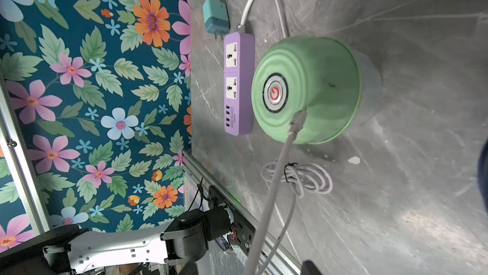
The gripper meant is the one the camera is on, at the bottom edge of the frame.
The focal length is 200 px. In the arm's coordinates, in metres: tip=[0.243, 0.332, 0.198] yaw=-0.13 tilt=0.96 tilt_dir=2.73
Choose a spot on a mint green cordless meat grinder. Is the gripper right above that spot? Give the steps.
Mint green cordless meat grinder: at (309, 87)
Going straight down, the gripper lands at: (394, 185)
Error right in the picture ≈ -0.029 m
Error up in the picture ≈ 0.085 m
Picture right, in the arm's axes = (cos(yaw), sin(yaw)) = (cos(-0.13), sin(-0.13)) = (0.992, -0.130)
Picture up, in the arm's axes = (-sin(yaw), cos(yaw)) = (0.130, 0.992)
Move = error right × picture right + error up × picture up = -0.029 × (0.992, -0.130) + 0.085 × (0.130, 0.992) = (-0.018, 0.088) m
Target = tip + move = (0.243, 0.332) + (-0.018, 0.088) = (0.225, 0.420) m
Distance to move = √((-0.018)² + 0.088²) = 0.090 m
Lined up (within 0.02 m)? 0.090 ≥ 0.02, so no
